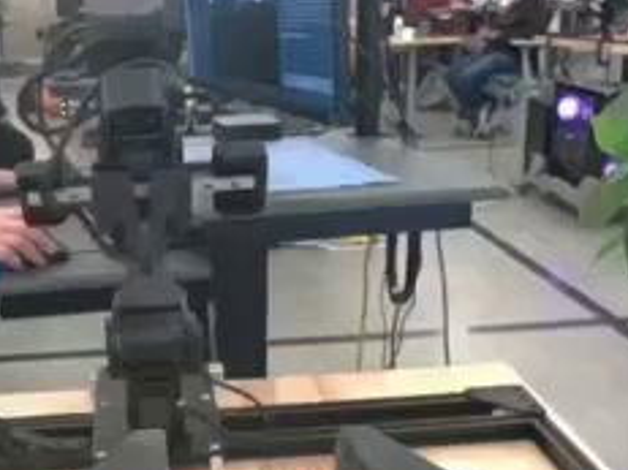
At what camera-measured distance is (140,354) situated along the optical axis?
787mm

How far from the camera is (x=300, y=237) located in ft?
4.058

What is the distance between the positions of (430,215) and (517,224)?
12.365 ft

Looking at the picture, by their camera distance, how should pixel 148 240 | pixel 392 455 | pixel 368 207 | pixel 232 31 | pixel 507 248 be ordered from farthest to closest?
pixel 507 248
pixel 232 31
pixel 368 207
pixel 148 240
pixel 392 455

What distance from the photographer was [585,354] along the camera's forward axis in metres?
3.266

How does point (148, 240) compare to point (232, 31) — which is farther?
point (232, 31)

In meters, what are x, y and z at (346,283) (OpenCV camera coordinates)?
(0.125, 0.212, 3.813)

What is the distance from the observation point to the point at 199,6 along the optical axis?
149.0 cm

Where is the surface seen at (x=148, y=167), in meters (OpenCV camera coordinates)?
(-0.121, -0.049, 0.636)

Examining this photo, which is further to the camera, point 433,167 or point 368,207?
point 433,167

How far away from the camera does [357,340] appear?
10.574 feet

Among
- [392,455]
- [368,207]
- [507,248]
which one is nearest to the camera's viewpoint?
[392,455]

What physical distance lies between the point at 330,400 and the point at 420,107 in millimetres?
5047

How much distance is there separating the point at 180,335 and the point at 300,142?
0.875 metres

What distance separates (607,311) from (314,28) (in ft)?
9.408

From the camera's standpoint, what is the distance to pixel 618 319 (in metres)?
3.592

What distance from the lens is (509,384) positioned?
963 mm

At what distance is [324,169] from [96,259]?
39.3 cm

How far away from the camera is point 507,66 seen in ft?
18.686

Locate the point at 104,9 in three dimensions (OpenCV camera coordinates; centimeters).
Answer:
(-15.2, -16.3, 63.8)

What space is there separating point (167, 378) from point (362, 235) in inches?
20.08

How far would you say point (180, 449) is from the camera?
0.815 metres

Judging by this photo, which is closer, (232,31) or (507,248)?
(232,31)
